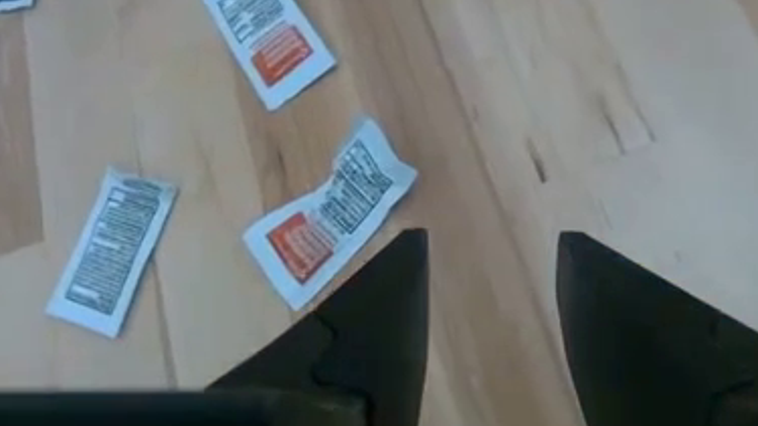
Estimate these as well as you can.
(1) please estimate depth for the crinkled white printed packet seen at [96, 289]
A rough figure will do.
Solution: 23 centimetres
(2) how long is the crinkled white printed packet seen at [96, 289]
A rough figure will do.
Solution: 6 centimetres
